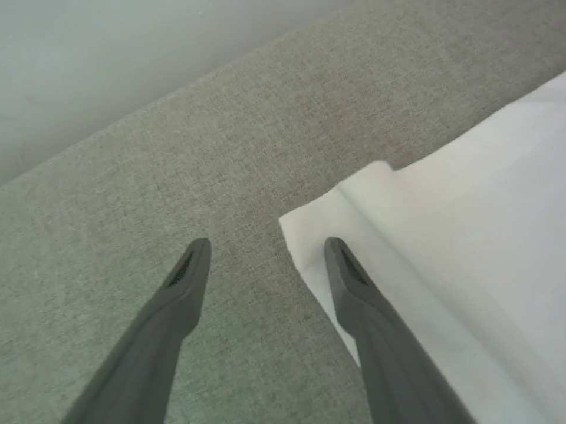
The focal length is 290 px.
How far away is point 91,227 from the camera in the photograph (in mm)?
136

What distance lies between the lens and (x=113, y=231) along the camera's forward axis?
0.439ft

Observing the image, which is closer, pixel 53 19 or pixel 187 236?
pixel 187 236

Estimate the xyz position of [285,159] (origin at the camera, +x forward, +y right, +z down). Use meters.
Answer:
(0.132, 0.001, -0.024)

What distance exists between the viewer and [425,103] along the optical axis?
0.446 ft

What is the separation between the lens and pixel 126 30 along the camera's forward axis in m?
0.210

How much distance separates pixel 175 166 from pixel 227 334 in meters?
0.079

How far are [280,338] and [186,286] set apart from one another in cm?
4.7

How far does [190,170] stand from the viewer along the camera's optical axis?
13.5cm

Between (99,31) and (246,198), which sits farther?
(99,31)

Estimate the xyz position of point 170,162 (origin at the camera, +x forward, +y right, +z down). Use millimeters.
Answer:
(138, -54, -24)

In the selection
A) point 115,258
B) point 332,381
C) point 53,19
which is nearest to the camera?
point 332,381

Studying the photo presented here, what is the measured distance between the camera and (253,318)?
0.377 feet

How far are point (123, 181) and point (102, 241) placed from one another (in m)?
0.030

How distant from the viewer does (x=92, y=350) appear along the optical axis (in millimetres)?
118

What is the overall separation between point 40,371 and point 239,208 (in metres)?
0.109

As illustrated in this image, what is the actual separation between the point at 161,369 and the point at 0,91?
27.3 cm

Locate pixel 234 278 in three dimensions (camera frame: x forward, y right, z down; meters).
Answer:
(0.122, -0.020, 0.028)

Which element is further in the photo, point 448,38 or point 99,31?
point 99,31

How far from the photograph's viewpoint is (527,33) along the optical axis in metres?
0.148

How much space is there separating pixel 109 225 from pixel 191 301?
77mm

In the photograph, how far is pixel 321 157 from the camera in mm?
132

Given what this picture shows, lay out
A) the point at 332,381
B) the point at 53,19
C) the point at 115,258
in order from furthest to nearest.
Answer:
1. the point at 53,19
2. the point at 115,258
3. the point at 332,381
